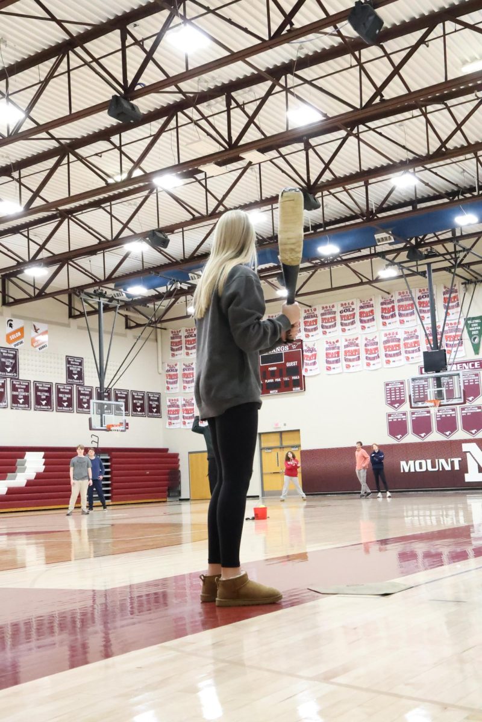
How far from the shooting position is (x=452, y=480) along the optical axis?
78.1 ft

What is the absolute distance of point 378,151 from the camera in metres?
15.7

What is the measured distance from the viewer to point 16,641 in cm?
268

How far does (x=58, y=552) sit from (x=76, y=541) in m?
1.57

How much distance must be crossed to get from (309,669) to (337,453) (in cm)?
2460

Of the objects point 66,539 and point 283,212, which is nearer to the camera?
point 283,212

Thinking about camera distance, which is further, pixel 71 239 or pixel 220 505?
pixel 71 239

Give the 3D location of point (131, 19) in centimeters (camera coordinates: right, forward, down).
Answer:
(-191, 1214, -597)

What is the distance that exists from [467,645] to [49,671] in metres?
1.31

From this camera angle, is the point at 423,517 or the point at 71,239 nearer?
the point at 423,517

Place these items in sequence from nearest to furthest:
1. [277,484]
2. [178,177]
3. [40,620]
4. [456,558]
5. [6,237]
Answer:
[40,620]
[456,558]
[178,177]
[6,237]
[277,484]

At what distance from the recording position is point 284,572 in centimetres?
436

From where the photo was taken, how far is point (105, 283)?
22.5 metres

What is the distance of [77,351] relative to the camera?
27.6 meters

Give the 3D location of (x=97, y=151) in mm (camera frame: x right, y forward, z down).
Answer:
(-3392, 16406, -4942)

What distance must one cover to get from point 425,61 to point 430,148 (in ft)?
12.6

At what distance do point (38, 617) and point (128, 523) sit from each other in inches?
393

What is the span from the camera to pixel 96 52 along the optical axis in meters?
13.0

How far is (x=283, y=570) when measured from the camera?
14.6ft

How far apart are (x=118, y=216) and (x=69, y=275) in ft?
19.0

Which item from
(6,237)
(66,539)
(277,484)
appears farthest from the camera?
(277,484)

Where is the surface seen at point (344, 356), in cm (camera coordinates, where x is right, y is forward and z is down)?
(394, 2652, -17)

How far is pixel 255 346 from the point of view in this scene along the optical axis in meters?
3.32
